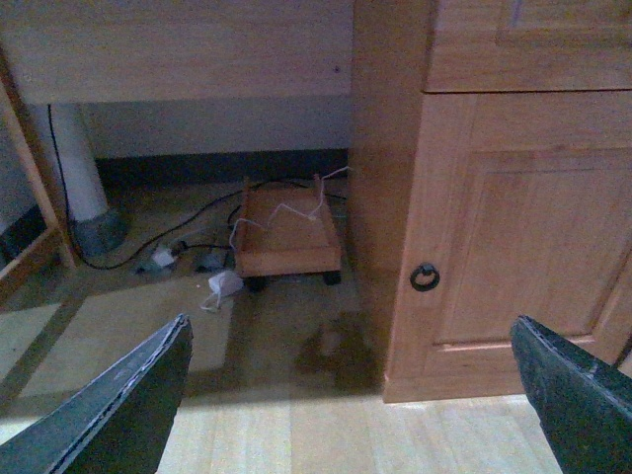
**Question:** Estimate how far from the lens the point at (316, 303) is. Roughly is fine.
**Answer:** Depth: 94 cm.

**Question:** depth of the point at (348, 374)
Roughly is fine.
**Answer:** The camera is 76 cm from the point at (348, 374).

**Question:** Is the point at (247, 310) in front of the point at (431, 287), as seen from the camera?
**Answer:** No

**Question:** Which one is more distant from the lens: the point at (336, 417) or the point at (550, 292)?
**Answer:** Looks like the point at (336, 417).

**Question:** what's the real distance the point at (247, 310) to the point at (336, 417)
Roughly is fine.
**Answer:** I get 34 cm.

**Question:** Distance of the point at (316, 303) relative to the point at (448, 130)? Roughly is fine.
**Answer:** roughly 59 cm

